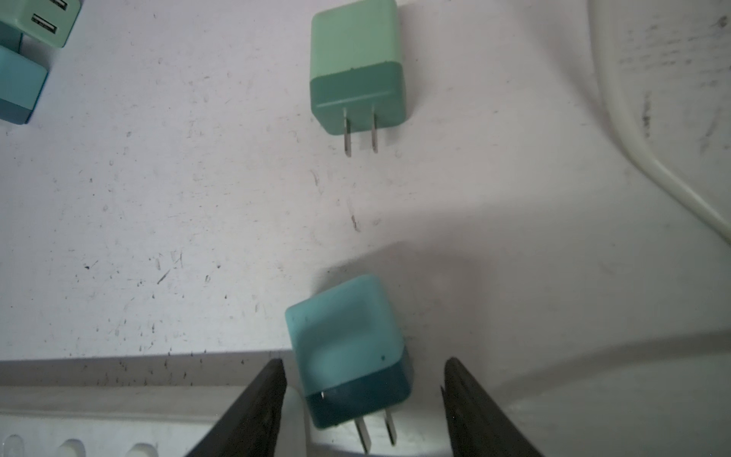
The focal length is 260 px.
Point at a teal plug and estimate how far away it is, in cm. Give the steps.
Pixel: (347, 356)
Opposite edges: (302, 386), (407, 349)
Size in the image = √((407 − 302)² + (386 − 349)²) = 111 px
Real size ≈ 4.4 cm
Distance = focal length × real size ÷ size in the image = 260 × 4.4 ÷ 111 = 10.3 cm
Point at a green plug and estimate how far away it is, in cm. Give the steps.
Pixel: (356, 71)
Opposite edges: (309, 82), (403, 72)
Size in the image = √((403 − 309)² + (82 − 72)²) = 95 px
Real size ≈ 4.1 cm
Distance = focal length × real size ÷ size in the image = 260 × 4.1 ÷ 95 = 11.2 cm
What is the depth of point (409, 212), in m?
0.122
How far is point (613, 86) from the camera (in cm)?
10.7
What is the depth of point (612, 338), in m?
0.099
